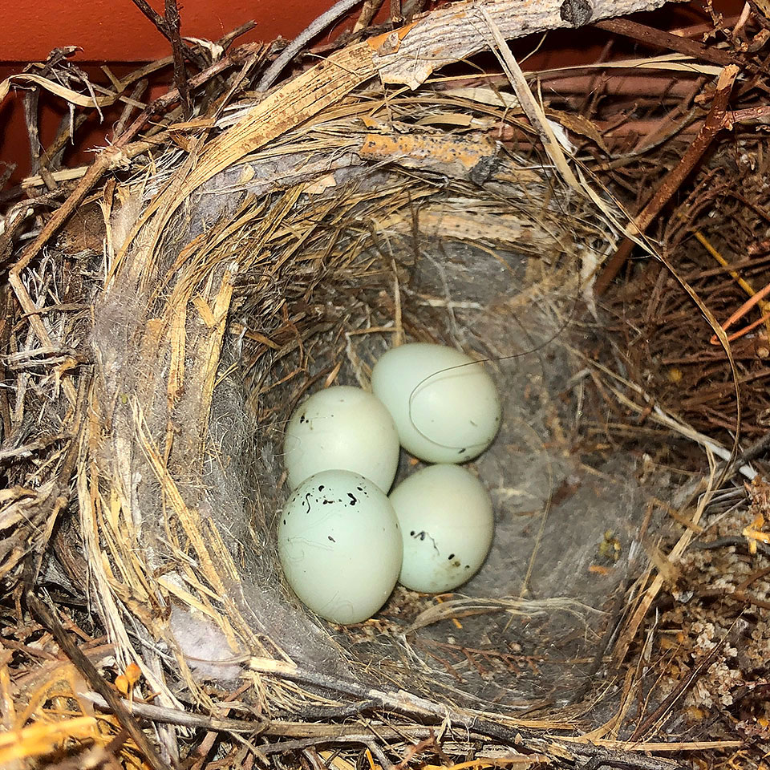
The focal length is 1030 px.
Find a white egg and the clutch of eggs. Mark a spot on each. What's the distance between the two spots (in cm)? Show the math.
White egg: at (340, 545), depth: about 11.4 cm
Clutch of eggs: at (362, 475), depth: about 12.4 cm
Difference across the image: about 0.7 cm
Depth difference = 12.4 - 11.4 = 1.0 cm
Distance = sqrt(difference across the image^2 + depth difference^2) = sqrt(0.7^2 + 1.0^2) = 1.2 cm
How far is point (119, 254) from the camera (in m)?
0.110
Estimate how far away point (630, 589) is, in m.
0.122
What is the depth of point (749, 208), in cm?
12.0
